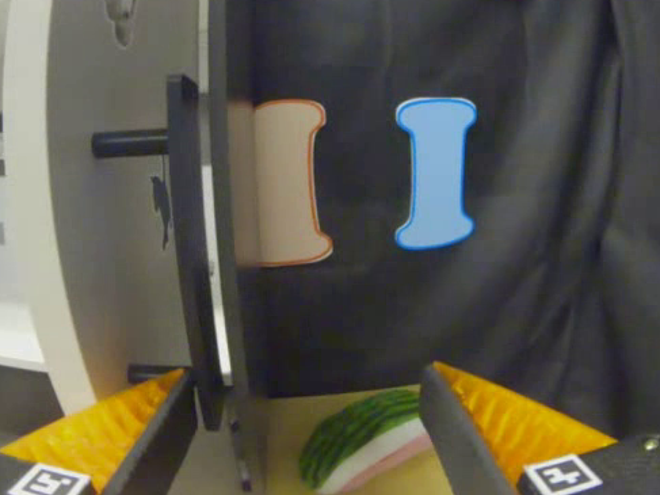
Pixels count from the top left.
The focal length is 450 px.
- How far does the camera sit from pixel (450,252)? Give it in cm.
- Approx. 76.7 cm.
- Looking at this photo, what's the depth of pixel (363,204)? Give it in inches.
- Approx. 28.2 in.
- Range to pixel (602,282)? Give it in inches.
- Approx. 31.6 in.
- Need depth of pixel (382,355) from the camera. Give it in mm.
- Approx. 823 mm.
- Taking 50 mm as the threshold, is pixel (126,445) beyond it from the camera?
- Yep.
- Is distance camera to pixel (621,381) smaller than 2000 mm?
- Yep.
